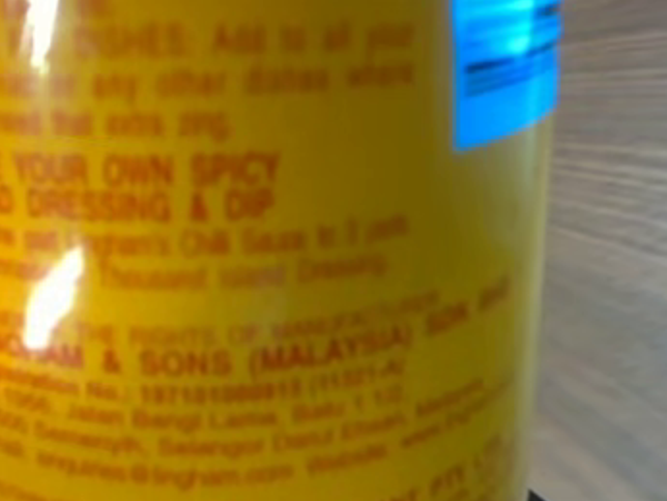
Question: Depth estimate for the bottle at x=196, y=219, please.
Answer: I'd estimate 1.7in.

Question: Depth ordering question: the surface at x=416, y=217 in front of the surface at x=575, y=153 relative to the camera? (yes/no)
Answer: Yes

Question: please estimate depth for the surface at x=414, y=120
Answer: Around 1.9in.

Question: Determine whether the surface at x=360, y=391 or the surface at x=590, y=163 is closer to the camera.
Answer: That's the surface at x=360, y=391.

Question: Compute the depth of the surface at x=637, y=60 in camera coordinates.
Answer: It's roughly 9.2in from the lens.

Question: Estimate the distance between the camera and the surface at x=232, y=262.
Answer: I'd say 1.8in.

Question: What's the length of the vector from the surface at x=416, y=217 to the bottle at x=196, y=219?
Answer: They're about 0.7in apart.

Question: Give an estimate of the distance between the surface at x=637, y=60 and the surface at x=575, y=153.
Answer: Somewhere around 1.5in.

